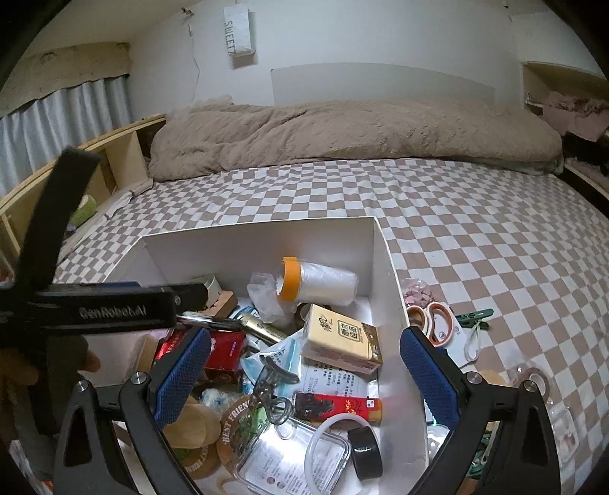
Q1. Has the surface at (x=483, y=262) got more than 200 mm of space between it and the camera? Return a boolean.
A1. True

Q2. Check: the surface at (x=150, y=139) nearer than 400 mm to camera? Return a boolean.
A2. False

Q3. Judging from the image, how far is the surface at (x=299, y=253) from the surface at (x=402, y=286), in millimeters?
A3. About 142 mm.

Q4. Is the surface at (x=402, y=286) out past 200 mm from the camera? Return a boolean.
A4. True

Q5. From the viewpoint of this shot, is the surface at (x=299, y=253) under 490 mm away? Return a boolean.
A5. True

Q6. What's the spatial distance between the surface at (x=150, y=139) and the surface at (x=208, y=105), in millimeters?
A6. About 357 mm.

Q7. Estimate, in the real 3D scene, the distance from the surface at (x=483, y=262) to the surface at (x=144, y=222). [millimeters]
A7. About 817 mm.

